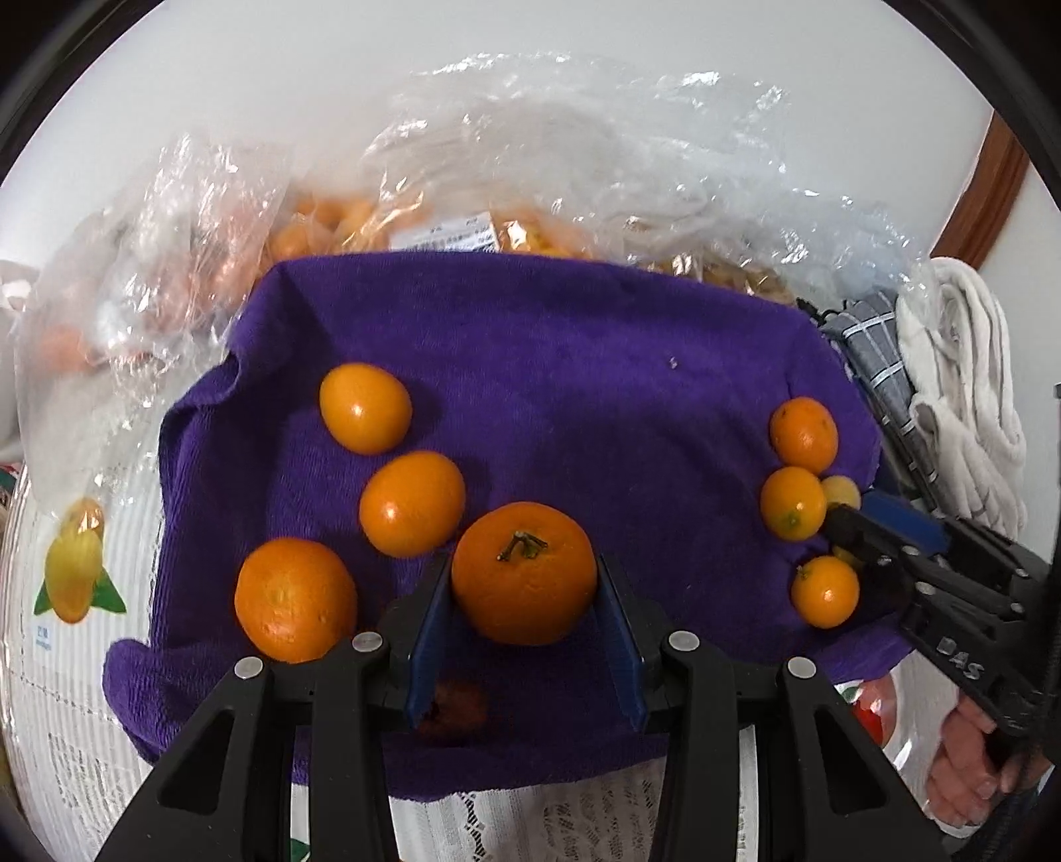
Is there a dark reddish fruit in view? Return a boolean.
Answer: True
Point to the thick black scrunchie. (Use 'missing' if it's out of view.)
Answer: missing
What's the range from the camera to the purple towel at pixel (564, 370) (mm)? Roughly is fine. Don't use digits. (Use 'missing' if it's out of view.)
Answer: One hundred ninety millimetres
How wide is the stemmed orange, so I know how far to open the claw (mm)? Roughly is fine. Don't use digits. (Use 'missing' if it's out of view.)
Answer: Thirty-nine millimetres
